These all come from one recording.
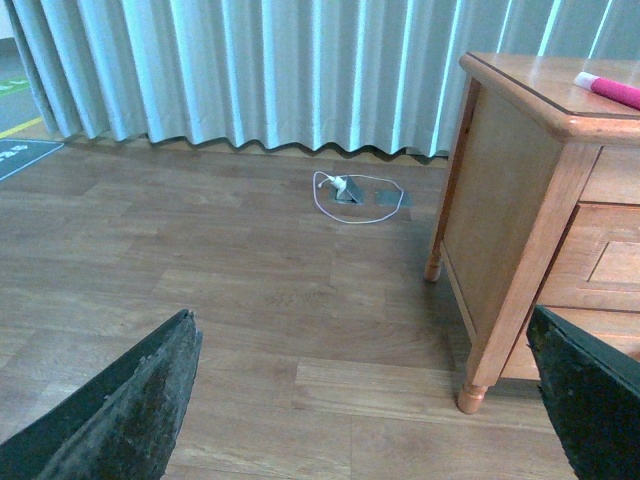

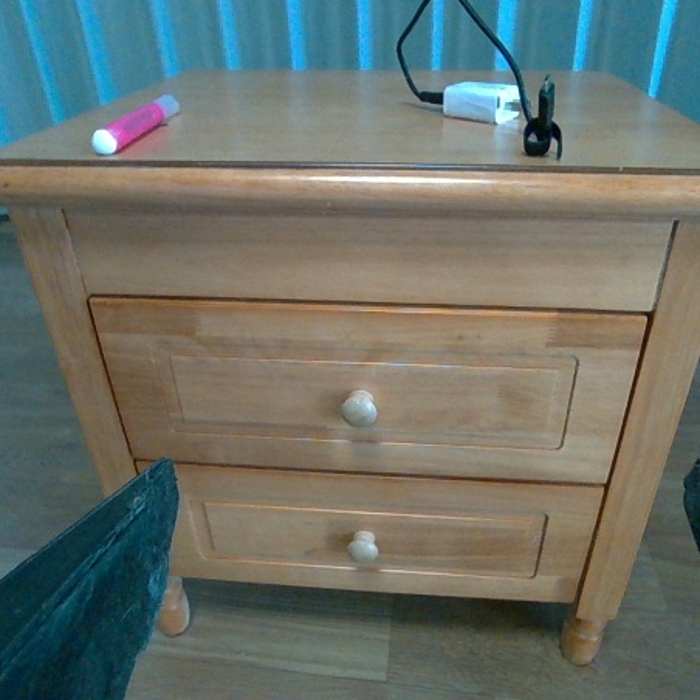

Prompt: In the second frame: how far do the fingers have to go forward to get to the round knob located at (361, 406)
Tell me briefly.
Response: 265 millimetres forward.

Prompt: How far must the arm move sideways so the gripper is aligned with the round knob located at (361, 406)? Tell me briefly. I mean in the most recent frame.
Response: 14 millimetres to the left or so.

